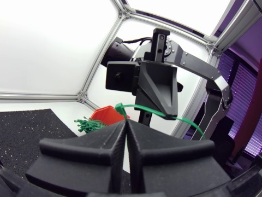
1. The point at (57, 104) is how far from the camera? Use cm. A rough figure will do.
Approx. 64 cm.
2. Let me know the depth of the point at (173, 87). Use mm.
Approx. 131 mm.
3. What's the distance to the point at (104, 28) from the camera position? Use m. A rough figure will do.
Approx. 0.76 m.
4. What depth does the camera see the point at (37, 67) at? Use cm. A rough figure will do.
Approx. 48 cm.
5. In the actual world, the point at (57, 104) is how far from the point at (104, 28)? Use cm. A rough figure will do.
Approx. 61 cm.
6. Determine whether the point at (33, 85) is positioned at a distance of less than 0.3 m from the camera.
No.
